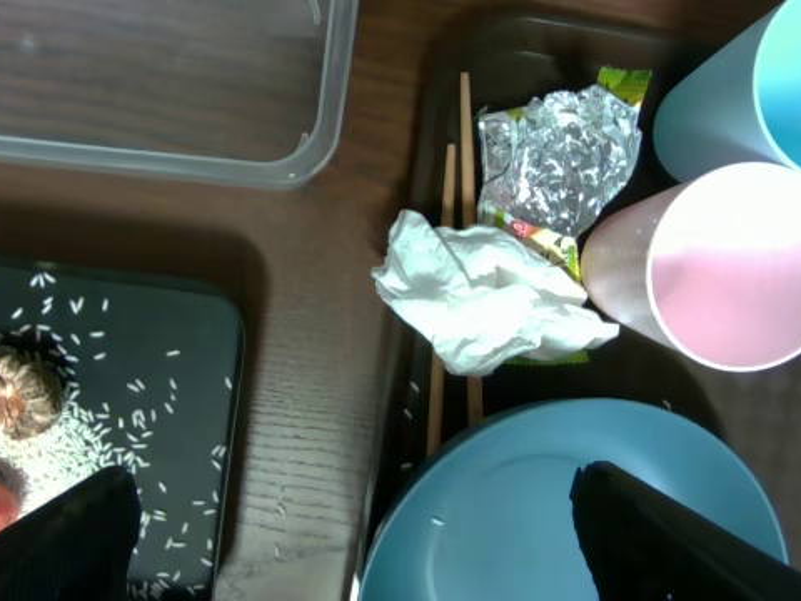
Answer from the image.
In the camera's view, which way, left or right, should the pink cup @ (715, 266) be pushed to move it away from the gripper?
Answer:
right
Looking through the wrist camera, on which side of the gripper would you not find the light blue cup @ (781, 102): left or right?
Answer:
left
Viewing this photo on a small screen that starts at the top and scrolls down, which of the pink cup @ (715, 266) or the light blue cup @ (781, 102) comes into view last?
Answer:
the pink cup
